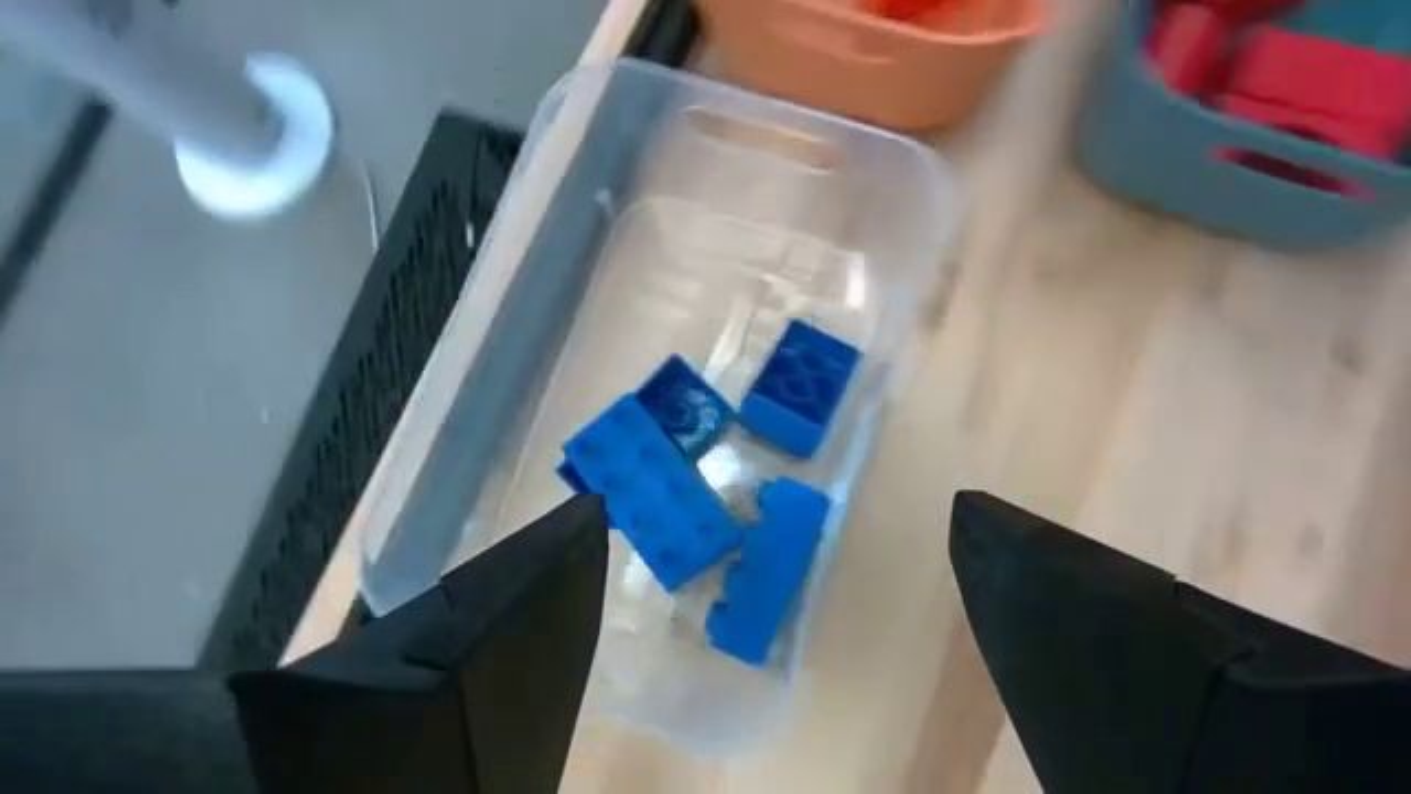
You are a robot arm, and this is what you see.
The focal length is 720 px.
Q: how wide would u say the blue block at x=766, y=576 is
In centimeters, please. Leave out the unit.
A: 2.3
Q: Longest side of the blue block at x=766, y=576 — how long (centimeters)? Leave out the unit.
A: 6.1
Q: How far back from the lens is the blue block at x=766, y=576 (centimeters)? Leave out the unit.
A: 24.3
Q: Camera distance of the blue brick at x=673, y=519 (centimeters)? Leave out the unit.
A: 24.1
